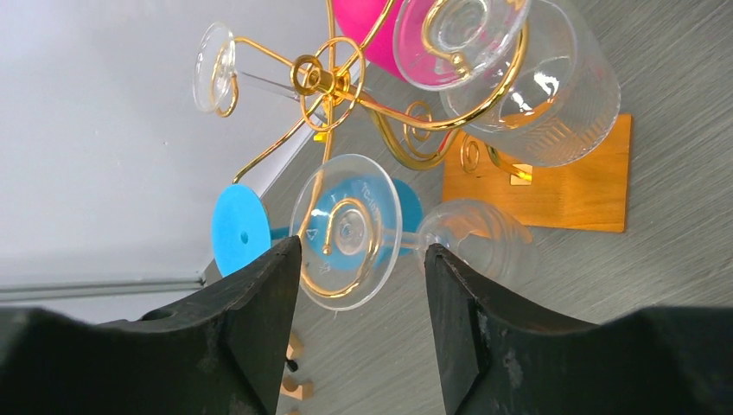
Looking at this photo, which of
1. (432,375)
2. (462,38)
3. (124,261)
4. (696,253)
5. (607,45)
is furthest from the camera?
(124,261)

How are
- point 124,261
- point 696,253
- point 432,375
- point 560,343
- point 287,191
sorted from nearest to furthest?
point 560,343 < point 696,253 < point 432,375 < point 287,191 < point 124,261

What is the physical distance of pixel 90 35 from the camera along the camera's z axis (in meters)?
0.48

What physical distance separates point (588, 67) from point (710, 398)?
6.54 inches

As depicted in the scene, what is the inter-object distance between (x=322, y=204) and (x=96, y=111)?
56.1 centimetres

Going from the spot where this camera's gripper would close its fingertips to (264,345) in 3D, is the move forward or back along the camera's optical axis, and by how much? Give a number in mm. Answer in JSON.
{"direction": "back", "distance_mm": 47}

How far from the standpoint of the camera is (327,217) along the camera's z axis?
0.599 feet

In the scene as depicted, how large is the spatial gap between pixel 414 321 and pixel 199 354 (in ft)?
1.67

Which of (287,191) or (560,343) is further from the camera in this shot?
(287,191)

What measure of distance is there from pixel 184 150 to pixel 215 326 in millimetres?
703

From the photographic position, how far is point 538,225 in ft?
1.38

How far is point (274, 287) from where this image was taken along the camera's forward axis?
0.364ft

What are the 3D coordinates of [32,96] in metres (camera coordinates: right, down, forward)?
(-0.461, -0.154, 0.507)

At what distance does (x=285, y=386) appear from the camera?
2.299 ft

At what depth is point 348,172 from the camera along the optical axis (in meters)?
0.17

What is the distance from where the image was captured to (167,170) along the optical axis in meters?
0.71

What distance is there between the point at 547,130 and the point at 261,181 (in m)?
0.74

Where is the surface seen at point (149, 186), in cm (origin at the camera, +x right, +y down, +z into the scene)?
(-42.5, -4.3, 72.1)

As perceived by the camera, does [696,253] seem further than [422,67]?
Yes

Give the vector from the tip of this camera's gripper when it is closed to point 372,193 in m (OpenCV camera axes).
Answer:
(0.005, -0.024, 0.016)

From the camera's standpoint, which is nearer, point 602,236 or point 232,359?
point 232,359

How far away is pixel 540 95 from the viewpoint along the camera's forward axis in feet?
0.50

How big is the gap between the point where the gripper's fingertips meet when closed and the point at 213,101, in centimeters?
19.9

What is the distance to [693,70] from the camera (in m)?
0.36

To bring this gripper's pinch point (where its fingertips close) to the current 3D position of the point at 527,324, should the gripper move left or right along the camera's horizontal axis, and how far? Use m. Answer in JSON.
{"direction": "right", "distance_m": 0.033}

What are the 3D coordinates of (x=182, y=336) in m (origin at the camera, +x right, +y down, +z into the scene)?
(-0.029, 0.020, 0.057)

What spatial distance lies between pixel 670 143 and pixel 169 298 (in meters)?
1.10
